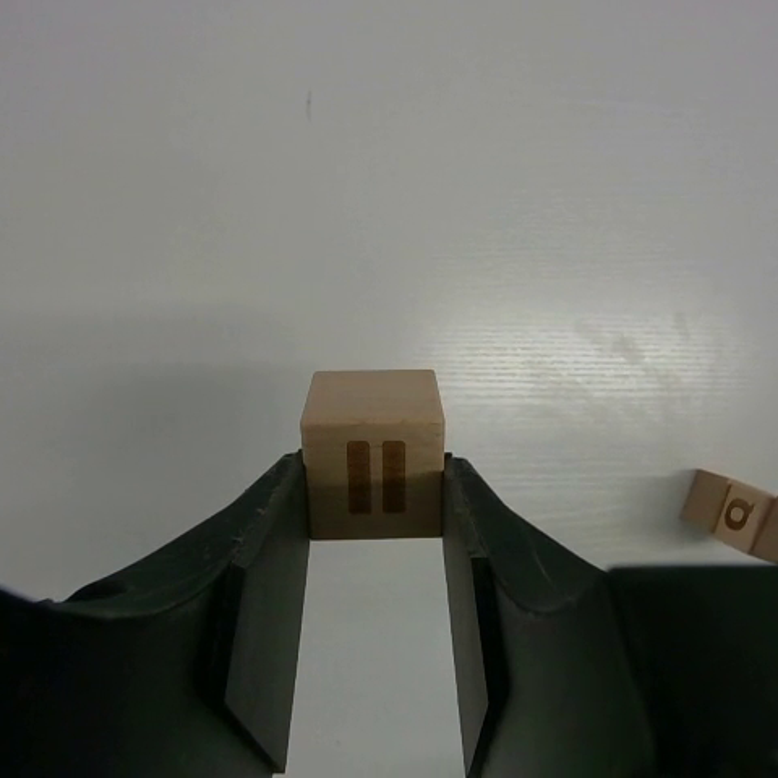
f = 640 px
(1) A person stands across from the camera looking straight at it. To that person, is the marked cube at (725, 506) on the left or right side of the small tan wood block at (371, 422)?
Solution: left
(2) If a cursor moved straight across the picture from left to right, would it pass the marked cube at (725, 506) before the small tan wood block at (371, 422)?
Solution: no
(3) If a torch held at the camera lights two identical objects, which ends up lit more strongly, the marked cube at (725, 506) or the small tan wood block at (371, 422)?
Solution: the small tan wood block
